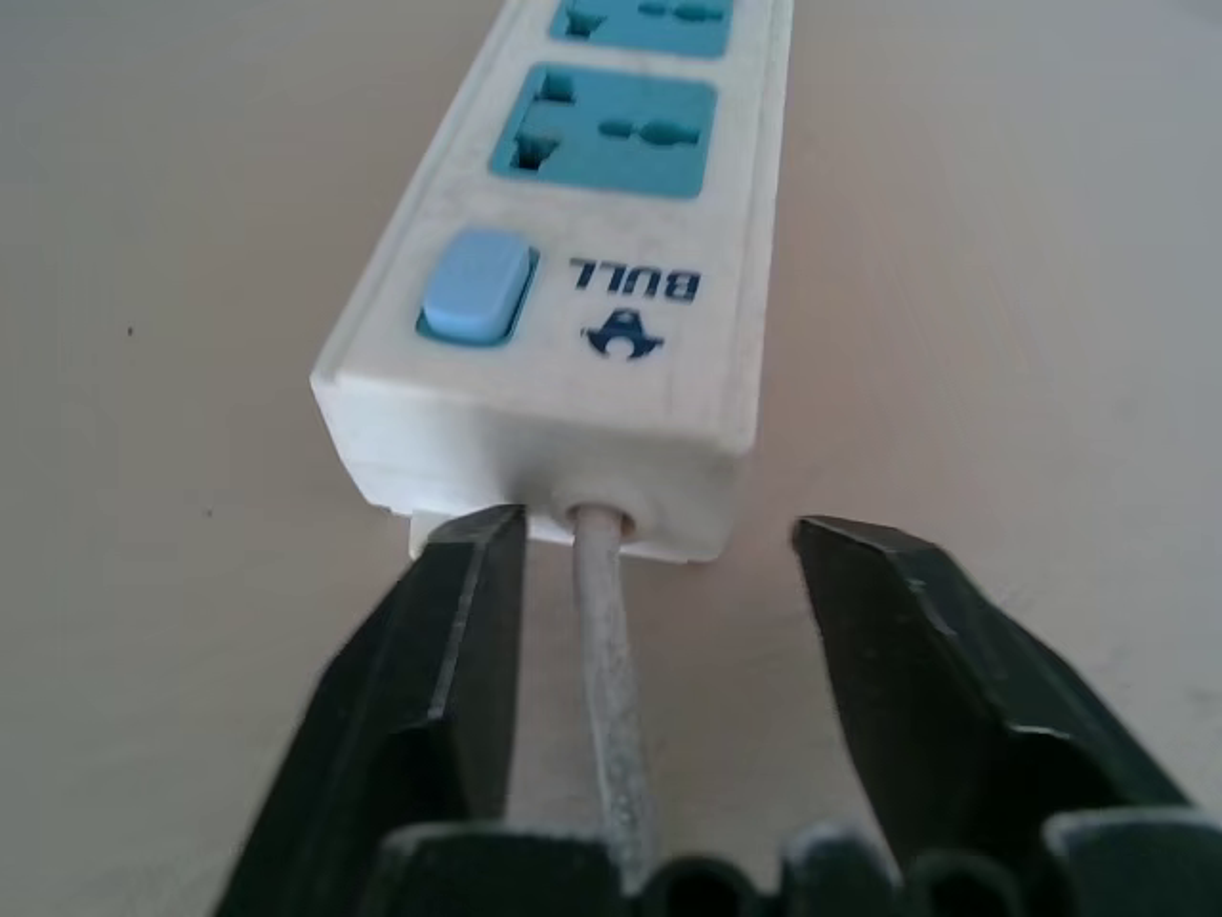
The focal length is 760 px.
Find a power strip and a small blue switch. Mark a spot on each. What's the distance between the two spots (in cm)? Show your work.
Power strip: at (545, 344), depth ≈ 10.2 cm
Small blue switch: at (482, 276), depth ≈ 10.4 cm
Offset in the image plane ≈ 1.3 cm
Depth offset = 10.4 - 10.2 = 0.2 cm
Straight-line distance = √(offset in the image plane² + depth offset²) = √(1.3² + 0.2²) = 1.3 cm
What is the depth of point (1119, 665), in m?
0.131
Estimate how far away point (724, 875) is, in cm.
5.5
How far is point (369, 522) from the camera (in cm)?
13.3
